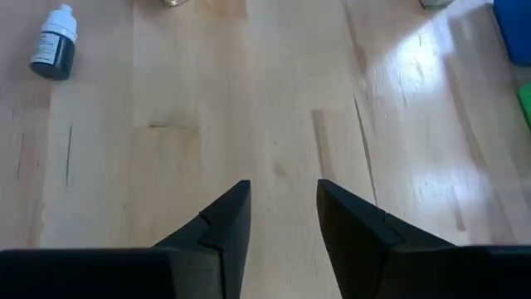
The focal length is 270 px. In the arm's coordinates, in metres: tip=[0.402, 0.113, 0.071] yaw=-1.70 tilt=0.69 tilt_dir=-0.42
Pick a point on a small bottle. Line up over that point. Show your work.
Small bottle: pixel (52, 58)
Spot straight below the gripper: (252, 209)
Error right in the picture ≈ -0.125 m
Error up in the picture ≈ 0.082 m
Picture right, in the arm's axes = (cos(yaw), sin(yaw)) = (cos(-1.70), sin(-1.70)) = (-0.129, -0.992)
Picture up, in the arm's axes = (-sin(yaw), cos(yaw)) = (0.992, -0.129)
Move = error right × picture right + error up × picture up = -0.125 × (-0.129, -0.992) + 0.082 × (0.992, -0.129) = (0.097, 0.113) m
New position = tip + move = (0.402, 0.113) + (0.097, 0.113) = (0.499, 0.226) m
Length of the move = √(0.097² + 0.113²) = 0.149 m
Lined up before moving (within 0.02 m)? 0.149 ≥ 0.02, so no
